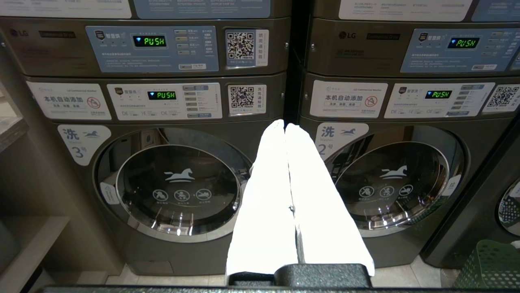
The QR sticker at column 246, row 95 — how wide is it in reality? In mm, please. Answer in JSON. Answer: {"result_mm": 98}
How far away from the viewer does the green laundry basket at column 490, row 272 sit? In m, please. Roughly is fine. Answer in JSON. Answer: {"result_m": 1.02}
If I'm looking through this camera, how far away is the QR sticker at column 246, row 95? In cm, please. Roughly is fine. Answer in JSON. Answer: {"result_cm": 70}
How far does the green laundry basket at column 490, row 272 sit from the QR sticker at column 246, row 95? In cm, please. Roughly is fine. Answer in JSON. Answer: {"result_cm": 116}
